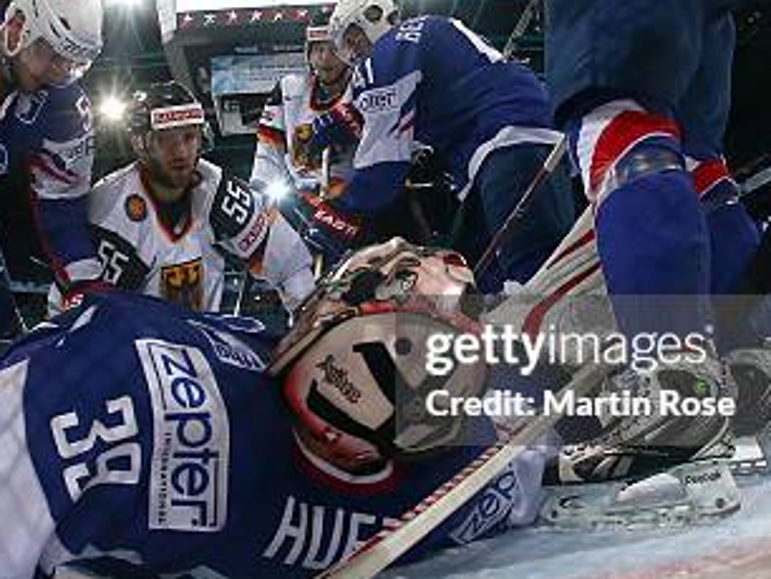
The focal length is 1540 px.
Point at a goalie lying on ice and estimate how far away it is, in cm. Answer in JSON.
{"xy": [64, 451], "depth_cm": 184.7}
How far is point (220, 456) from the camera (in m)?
1.946
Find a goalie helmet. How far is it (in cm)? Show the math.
Pixel: (379, 356)
Edges: (336, 464), (422, 247)
Size in pixels = √((422 - 336)² + (464 - 247)²) = 233 px
Physical size ≈ 28.1 cm
Depth = focal length · physical size / size in pixels = 1540 · 28.1 / 233 = 185.7 cm
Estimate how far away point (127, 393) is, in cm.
188.8
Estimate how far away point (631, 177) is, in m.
2.327
